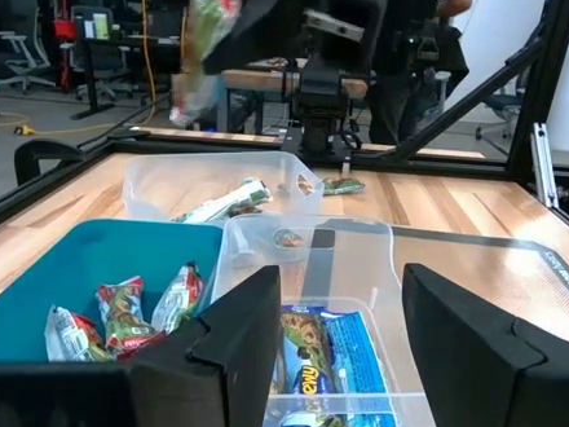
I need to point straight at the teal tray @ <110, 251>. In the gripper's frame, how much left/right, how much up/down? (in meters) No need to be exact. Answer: 0.18 to the left, 0.10 down
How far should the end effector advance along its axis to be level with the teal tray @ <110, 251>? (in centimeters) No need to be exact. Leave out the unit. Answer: 23
